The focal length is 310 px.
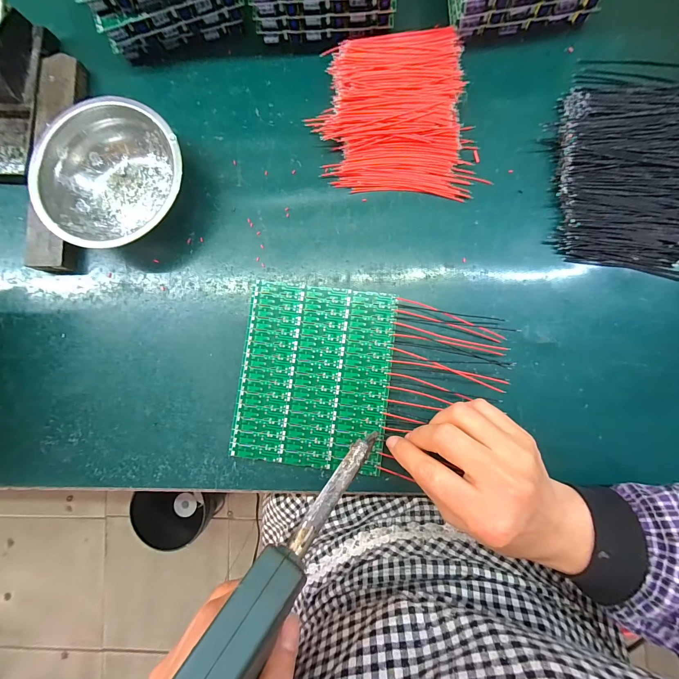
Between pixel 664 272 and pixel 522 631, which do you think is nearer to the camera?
pixel 522 631

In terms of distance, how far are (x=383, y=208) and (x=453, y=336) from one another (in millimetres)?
131

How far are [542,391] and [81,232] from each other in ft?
1.37

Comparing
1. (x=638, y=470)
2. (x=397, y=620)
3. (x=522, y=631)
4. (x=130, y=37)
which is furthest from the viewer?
(x=130, y=37)

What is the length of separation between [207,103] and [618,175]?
14.67 inches

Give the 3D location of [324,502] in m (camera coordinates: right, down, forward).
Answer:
(-0.010, 0.105, 0.201)

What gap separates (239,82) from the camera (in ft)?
0.99

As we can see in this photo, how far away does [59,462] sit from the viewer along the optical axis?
0.29 meters

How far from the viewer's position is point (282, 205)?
29.2 cm

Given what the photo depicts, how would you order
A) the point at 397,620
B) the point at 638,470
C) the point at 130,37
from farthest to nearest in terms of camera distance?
1. the point at 130,37
2. the point at 638,470
3. the point at 397,620

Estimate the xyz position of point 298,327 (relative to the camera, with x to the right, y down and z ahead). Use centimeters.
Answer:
(-3.5, -1.0, 27.0)

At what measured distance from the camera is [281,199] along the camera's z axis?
29.3 centimetres

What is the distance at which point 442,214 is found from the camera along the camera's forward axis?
28.2cm

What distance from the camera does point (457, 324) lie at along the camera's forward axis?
0.27 metres

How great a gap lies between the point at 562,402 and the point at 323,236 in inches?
9.86

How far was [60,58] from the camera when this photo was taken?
0.29 meters

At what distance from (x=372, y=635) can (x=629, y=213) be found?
378mm

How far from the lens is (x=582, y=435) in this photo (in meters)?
0.26

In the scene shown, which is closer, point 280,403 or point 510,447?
point 510,447

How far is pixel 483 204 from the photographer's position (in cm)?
28.0

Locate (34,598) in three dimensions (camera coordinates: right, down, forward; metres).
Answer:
(-0.919, 0.779, 0.945)

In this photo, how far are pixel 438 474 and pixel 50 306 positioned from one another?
36.9 cm

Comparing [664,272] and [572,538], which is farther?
[664,272]
